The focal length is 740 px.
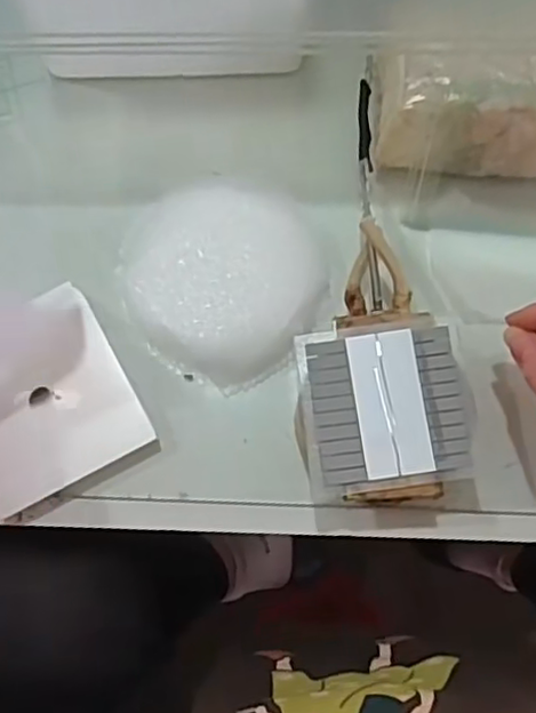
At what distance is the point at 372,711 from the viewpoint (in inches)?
12.35

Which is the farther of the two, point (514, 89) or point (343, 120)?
point (343, 120)

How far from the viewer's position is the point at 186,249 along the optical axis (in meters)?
0.45

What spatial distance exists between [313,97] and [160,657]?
41.3cm

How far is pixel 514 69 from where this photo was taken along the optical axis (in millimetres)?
412

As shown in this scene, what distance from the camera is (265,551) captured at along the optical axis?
0.74m

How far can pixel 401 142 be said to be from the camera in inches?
17.01

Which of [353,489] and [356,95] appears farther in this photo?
[356,95]

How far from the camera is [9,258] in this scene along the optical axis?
45.6 centimetres

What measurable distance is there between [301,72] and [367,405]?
0.745ft

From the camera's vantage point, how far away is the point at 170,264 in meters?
0.45

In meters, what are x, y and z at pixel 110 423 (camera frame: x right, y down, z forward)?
(-0.090, 0.038, 0.420)

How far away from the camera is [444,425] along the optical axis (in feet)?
1.27

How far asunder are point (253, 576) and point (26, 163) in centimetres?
44.6

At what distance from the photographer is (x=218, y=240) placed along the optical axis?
45.5cm

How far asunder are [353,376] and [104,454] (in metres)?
0.15

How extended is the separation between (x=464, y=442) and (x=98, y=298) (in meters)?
0.23

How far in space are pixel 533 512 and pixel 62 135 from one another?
0.37 meters

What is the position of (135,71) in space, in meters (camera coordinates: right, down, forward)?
(-0.086, -0.183, 0.481)

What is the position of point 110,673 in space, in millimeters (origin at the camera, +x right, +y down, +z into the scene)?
(-115, 232, 530)

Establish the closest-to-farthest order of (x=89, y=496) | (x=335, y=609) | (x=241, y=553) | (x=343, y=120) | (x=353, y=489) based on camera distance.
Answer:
(x=353, y=489) → (x=89, y=496) → (x=343, y=120) → (x=241, y=553) → (x=335, y=609)

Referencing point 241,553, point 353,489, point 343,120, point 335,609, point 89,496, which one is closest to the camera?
point 353,489

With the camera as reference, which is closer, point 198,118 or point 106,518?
point 106,518
